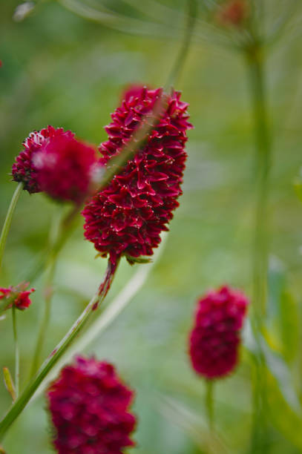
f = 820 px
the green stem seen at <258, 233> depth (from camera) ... 17.7 cm
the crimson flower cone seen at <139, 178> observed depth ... 12.9 cm
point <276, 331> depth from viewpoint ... 17.7 cm
